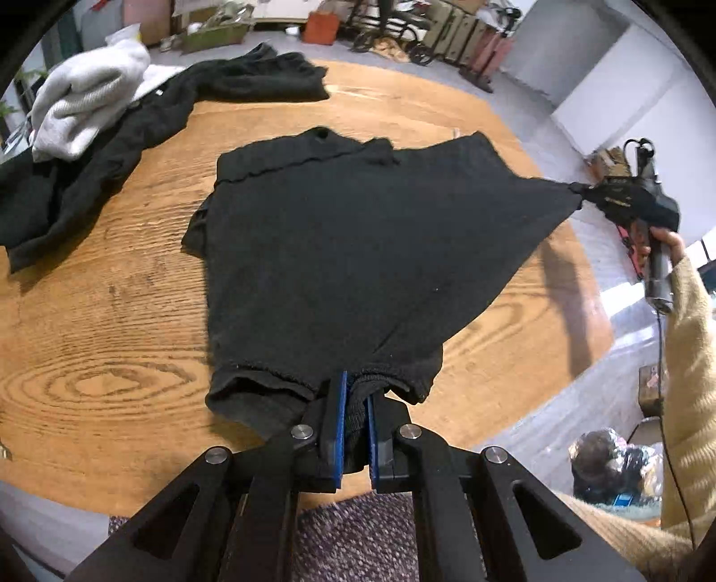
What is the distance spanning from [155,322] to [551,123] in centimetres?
383.5

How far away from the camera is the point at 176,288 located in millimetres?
200

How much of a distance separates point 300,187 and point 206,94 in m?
0.294

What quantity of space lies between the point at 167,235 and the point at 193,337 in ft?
0.349

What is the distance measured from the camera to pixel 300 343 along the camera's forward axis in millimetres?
160

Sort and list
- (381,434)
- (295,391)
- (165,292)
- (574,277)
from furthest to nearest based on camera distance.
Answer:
(574,277), (165,292), (295,391), (381,434)

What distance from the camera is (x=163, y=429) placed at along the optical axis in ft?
0.528

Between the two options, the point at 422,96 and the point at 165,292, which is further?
the point at 422,96

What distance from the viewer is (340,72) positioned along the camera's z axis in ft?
1.269

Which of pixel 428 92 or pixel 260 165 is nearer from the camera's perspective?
pixel 260 165

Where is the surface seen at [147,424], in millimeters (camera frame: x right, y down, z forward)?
(-170, 98, 157)

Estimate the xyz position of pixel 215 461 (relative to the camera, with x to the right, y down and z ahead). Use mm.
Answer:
(-41, 46, 62)

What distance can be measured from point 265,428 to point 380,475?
3.56 inches

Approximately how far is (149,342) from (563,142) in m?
3.491

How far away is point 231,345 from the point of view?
0.154m

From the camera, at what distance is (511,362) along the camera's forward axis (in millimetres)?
267

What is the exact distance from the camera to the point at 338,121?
12.52 inches

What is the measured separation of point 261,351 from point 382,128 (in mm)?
351

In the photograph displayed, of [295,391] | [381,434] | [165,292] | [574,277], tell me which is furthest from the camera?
[574,277]

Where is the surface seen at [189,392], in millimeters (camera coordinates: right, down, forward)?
(-131, 70, 178)

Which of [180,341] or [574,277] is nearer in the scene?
[180,341]

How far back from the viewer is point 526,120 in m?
1.729

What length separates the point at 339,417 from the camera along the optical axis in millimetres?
89
